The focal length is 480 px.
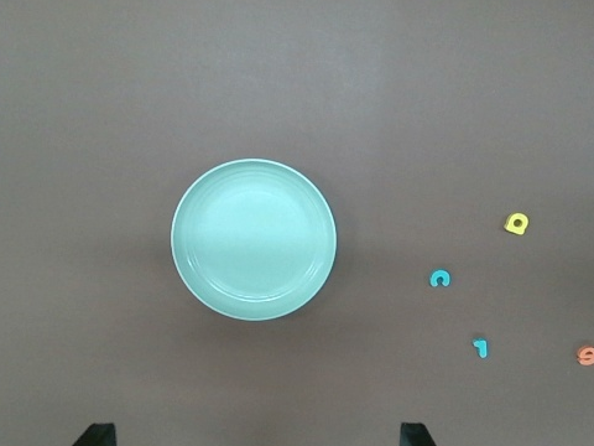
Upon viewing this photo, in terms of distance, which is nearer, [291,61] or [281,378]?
[291,61]

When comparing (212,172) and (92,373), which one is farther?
(92,373)

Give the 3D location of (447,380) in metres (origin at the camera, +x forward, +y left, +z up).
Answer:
(0.639, -0.203, -0.214)

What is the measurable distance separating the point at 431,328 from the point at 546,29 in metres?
0.385

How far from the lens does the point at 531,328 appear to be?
2.067 feet

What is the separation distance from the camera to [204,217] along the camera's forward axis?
589mm

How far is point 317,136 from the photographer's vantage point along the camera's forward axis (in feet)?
1.915

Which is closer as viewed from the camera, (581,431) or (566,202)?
(566,202)

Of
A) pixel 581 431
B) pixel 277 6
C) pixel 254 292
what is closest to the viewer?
pixel 277 6

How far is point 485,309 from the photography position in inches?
24.57

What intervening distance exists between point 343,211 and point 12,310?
444 mm

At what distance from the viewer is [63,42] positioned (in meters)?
0.558

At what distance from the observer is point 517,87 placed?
22.85 inches

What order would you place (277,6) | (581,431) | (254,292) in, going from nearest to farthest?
(277,6), (254,292), (581,431)

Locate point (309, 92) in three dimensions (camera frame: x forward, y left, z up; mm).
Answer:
(575, -15, 153)

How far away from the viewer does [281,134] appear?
1.909 feet

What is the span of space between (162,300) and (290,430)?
25.0 centimetres

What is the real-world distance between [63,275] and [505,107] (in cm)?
58.4

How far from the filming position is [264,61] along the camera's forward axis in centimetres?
56.8

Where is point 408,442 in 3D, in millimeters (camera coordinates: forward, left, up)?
(139, -33, -65)

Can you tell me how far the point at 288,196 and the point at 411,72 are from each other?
20.4 centimetres

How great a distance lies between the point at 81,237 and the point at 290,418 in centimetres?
36.4

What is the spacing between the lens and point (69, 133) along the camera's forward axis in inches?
22.61
